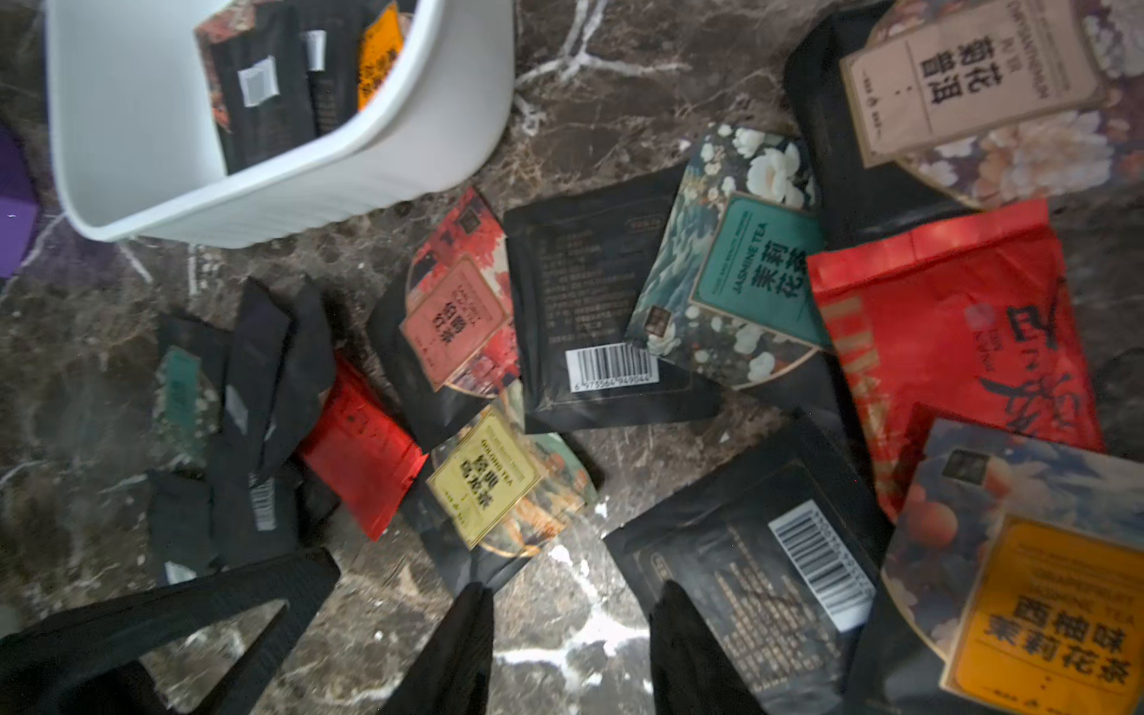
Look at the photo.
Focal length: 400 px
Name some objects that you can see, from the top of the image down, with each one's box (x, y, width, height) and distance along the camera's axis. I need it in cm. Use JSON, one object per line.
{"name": "white plastic container", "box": [46, 0, 468, 248], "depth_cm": 22.2}
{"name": "black tea packet", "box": [283, 0, 83, 136], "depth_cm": 18.9}
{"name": "black tea packet", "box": [784, 1, 189, 249], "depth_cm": 12.0}
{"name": "black tea packet", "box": [210, 2, 106, 171], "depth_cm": 20.5}
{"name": "black tea packet", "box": [504, 165, 217, 269], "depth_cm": 16.2}
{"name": "red tea packet", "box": [809, 200, 294, 320], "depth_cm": 11.0}
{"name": "black tea packet", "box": [259, 278, 77, 202], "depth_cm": 20.2}
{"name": "black tea packet", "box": [222, 279, 69, 196], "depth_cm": 22.4}
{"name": "red tea packet", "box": [299, 355, 128, 186], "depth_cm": 19.8}
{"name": "black tea packet", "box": [604, 418, 287, 297], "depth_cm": 13.7}
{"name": "black tea packet", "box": [206, 436, 94, 132], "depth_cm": 23.3}
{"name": "black tea packet", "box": [279, 459, 62, 87], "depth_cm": 22.2}
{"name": "black tea packet", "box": [147, 470, 71, 114], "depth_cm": 26.8}

